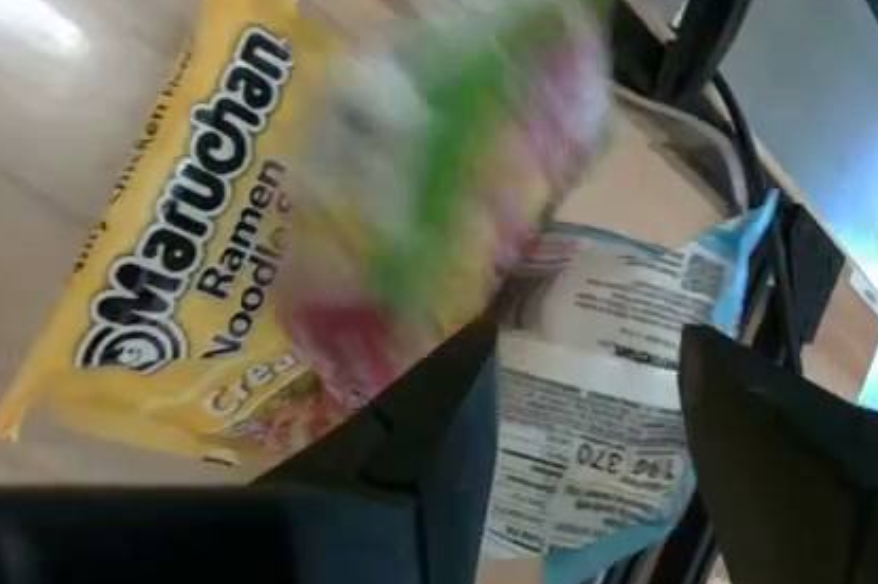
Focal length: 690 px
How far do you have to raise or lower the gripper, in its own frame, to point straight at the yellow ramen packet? Offset is 3.4 cm down.
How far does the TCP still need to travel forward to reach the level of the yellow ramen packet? 5.1 cm in the pointing direction.
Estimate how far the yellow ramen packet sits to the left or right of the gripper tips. Close to 10.1 cm to the left.
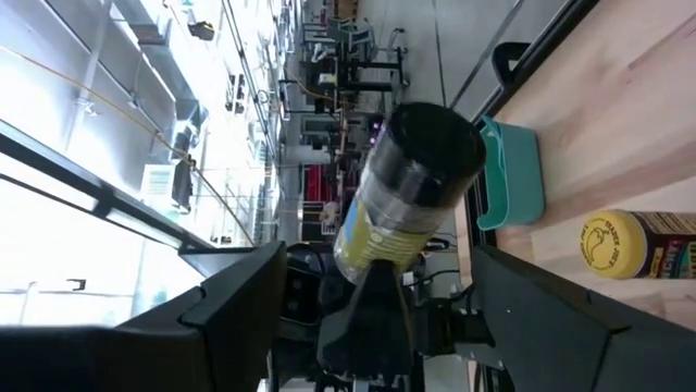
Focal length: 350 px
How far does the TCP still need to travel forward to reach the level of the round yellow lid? 12.2 cm in the pointing direction.
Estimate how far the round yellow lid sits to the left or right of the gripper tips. Close to 17.3 cm to the right.
